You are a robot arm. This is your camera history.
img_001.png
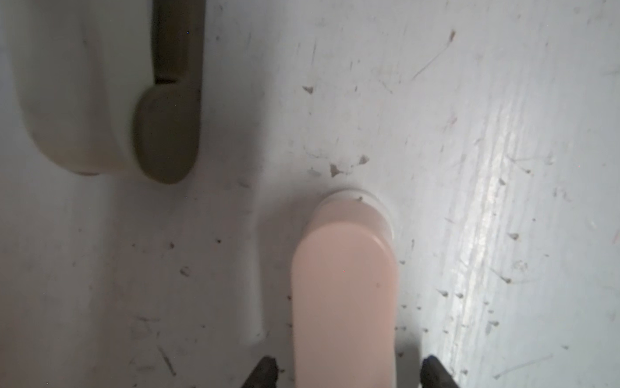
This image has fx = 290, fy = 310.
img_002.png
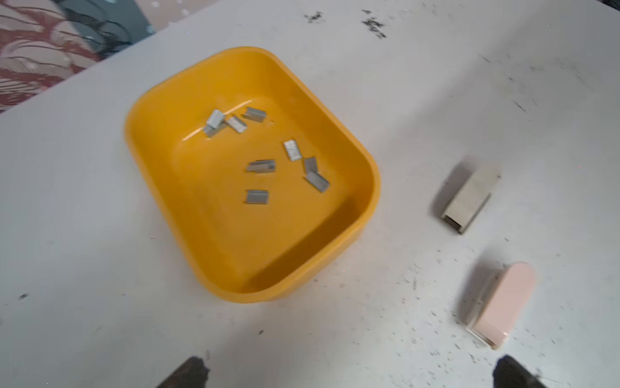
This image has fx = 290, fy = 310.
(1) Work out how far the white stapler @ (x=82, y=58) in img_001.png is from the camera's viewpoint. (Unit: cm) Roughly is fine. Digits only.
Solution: 7
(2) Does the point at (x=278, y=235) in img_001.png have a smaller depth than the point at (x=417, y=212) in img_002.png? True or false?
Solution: True
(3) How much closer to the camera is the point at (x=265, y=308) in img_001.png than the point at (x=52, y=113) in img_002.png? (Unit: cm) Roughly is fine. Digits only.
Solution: 32
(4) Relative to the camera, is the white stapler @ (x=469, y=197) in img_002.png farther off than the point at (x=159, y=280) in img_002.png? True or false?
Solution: False
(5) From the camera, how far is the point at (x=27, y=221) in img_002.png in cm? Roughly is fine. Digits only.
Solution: 35
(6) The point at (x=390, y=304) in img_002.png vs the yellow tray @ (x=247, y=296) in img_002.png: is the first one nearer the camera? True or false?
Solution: False
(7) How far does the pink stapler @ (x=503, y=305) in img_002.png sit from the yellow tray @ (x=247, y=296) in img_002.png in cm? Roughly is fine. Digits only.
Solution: 19
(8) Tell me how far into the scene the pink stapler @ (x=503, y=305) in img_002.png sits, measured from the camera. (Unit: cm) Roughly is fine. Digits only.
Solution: 21
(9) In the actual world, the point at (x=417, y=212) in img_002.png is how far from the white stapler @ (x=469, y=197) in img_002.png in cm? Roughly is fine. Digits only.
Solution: 5
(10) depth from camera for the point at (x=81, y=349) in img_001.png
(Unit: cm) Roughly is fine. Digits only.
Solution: 12
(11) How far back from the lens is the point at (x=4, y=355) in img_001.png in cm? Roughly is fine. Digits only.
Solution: 12
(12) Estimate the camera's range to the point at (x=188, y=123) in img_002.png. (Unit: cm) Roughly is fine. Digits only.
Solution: 36
